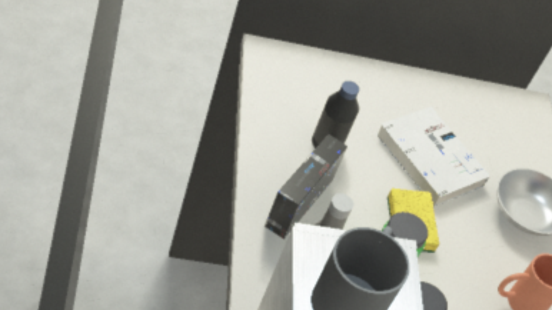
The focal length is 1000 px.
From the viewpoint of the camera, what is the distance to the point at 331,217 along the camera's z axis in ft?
4.320

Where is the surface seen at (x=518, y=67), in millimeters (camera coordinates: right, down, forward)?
(490, -176, 2018)

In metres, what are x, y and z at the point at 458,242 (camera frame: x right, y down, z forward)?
(0.298, 0.143, 1.622)

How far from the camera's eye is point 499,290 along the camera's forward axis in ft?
5.009

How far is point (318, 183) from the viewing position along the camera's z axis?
59.99 inches

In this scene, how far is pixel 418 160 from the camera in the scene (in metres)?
1.680

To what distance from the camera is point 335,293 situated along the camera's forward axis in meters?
1.101

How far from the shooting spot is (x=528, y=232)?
163.5 cm

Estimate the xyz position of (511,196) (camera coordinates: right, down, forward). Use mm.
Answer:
(406, 71, 1712)

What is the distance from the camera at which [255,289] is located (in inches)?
57.77

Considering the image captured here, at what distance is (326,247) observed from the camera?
1.221 meters

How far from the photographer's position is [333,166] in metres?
1.566
